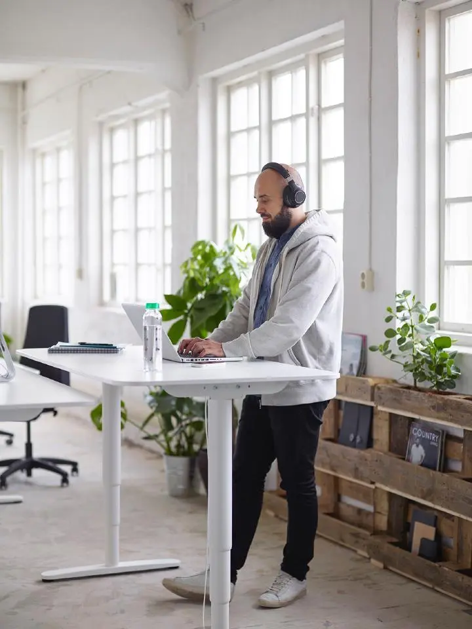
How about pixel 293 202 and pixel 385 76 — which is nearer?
pixel 293 202

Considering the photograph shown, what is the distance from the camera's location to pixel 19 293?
31.9ft

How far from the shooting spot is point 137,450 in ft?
21.7

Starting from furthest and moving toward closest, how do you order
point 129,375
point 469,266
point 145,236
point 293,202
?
point 145,236
point 469,266
point 293,202
point 129,375

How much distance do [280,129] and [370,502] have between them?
7.33 ft

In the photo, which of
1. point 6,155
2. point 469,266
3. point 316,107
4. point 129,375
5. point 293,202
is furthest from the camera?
point 6,155

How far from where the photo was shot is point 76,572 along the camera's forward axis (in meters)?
3.82

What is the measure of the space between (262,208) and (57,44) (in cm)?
262

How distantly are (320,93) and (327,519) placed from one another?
2.20m

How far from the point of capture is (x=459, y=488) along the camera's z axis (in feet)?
11.7

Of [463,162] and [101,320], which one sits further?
[101,320]

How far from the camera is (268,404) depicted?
3285mm

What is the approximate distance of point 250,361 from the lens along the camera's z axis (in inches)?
128

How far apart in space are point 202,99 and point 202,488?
2.39 metres

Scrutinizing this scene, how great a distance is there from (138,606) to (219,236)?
2873 mm

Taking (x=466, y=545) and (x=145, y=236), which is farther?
(x=145, y=236)

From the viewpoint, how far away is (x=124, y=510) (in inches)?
194

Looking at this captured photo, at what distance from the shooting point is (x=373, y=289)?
14.0ft

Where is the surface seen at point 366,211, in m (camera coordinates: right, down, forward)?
(0.60, -0.47, 4.27)

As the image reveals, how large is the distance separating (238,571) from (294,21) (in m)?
2.77

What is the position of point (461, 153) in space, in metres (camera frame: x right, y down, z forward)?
(0.96, -0.69, 4.00)

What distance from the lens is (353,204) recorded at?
4.36m

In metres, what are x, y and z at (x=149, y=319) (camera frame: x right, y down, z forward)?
(-0.29, 0.02, 3.12)
